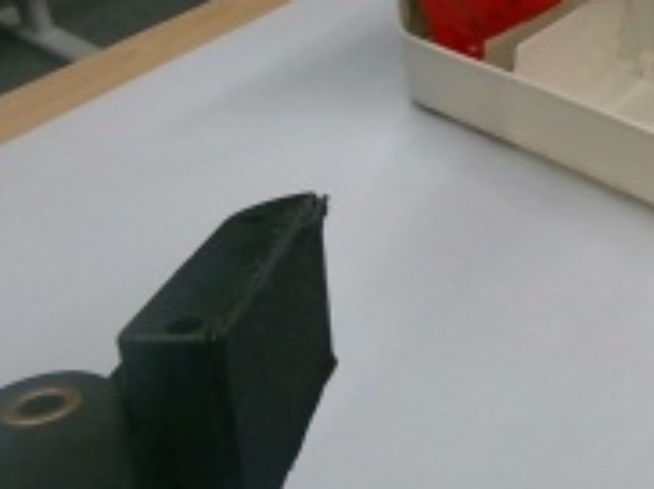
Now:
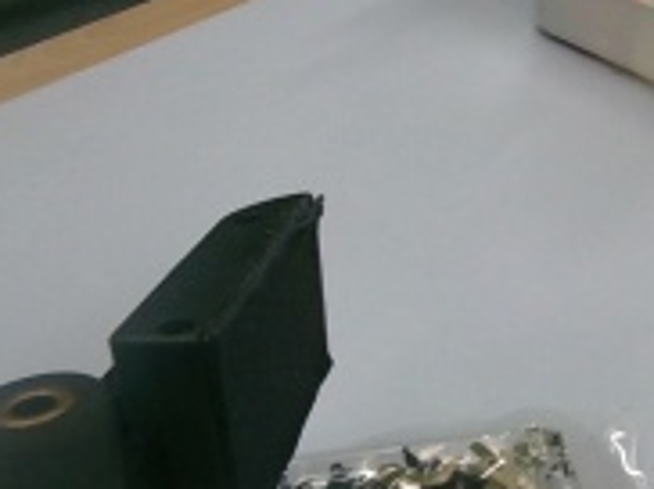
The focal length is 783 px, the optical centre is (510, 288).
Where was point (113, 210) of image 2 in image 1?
out of view
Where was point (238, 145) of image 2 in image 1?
[97, 257]
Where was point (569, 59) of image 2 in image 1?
[444, 132]
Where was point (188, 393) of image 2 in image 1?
on the gripper
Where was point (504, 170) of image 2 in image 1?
[379, 261]
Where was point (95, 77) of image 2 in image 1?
out of view
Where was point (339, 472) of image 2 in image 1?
out of view
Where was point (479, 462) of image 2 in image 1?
out of view
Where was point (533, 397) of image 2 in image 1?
out of view
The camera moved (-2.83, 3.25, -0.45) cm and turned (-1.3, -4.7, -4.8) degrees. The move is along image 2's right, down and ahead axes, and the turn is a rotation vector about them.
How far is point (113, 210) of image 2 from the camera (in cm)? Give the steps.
Match in image 1: out of view, so can't triangulate
Estimated depth ≈ 34.5 cm
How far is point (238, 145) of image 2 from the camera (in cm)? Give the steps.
Match in image 1: (97, 257)
Lens distortion: small
Corrected for the turn = (97, 257) rotated by (1.3, 4.7, 4.8) degrees = (180, 210)
Parallax in y = 210 − 145 = 65 px
Pixels from centre = 210 − 288 = -78 px
Depth = (focal length × move down − pixels from centre × move ahead) ÷ parallax = (783 × 3.25 − (-78) × (-0.45)) ÷ 65 = (2544.75 − 35.1) ÷ 65 = 2509.65 ÷ 65 = 38.6 cm
